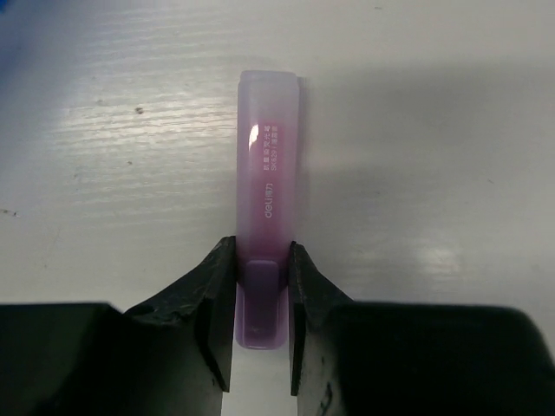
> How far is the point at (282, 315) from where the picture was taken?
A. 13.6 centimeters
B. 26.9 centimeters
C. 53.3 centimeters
A.
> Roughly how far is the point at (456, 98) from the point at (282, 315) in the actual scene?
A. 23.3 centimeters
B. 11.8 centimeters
B.
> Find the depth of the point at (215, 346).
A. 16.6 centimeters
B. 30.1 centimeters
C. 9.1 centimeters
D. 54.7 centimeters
C.
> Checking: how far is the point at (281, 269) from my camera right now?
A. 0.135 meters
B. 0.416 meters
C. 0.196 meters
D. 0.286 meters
A.
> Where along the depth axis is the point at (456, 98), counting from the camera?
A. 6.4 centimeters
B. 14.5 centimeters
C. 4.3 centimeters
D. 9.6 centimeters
B.
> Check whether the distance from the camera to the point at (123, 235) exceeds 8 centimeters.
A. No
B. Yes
B.
